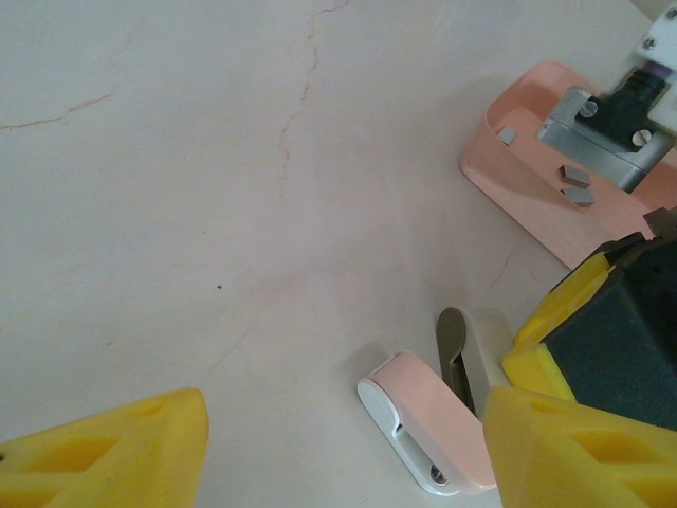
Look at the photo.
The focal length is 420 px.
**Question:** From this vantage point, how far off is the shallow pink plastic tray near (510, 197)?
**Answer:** 27.5 centimetres

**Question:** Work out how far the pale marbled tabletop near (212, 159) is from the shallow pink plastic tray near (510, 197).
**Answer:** 19.1 centimetres

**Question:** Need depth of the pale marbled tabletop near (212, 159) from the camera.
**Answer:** 24.1 centimetres

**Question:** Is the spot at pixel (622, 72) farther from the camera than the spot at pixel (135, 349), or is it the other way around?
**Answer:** The spot at pixel (135, 349)

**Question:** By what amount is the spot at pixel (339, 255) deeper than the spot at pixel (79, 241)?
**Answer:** 3.7 centimetres

